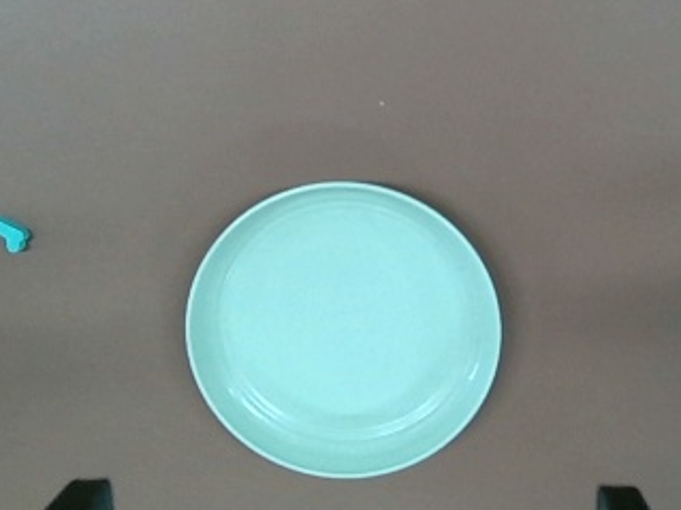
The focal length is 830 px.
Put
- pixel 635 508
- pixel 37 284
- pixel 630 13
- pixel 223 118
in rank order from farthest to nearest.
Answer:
1. pixel 37 284
2. pixel 223 118
3. pixel 630 13
4. pixel 635 508

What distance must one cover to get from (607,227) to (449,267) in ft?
0.340

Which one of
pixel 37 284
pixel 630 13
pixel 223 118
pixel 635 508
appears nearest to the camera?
pixel 635 508

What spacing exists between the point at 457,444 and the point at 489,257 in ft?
0.442

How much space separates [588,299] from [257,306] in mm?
215

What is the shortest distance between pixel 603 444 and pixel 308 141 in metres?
0.283

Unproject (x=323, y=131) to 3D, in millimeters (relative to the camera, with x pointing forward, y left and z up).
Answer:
(514, 10, 77)

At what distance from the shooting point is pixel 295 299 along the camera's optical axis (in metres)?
0.544

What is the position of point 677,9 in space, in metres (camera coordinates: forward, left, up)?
(0.471, -0.202, 0.147)

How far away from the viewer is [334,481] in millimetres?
584

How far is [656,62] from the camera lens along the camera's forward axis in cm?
48.1

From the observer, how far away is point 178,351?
1.861 feet

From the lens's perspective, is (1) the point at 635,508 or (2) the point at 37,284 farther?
(2) the point at 37,284

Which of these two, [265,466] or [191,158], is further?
[265,466]

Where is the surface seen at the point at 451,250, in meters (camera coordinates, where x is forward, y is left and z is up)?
(0.516, -0.070, 0.003)

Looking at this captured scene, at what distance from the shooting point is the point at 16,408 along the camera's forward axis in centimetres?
59.2

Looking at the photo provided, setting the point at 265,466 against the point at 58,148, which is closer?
the point at 58,148

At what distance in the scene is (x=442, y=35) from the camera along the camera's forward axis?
49.0cm

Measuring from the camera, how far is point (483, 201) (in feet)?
1.694

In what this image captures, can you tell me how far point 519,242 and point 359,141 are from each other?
0.120 meters

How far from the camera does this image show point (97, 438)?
1.944ft

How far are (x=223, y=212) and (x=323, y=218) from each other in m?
0.065

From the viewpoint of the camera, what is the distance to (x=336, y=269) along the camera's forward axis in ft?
1.756
